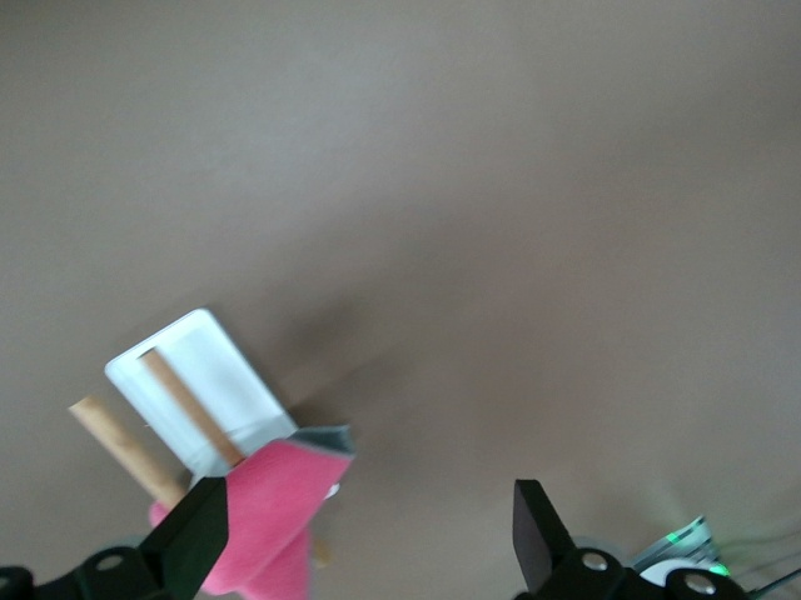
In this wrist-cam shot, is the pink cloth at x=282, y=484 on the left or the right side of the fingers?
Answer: left
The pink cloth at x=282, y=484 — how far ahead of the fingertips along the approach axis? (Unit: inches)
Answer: approximately 8.5 in
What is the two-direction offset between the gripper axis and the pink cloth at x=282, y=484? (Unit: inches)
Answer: left 3.5 in / down 4.0 in
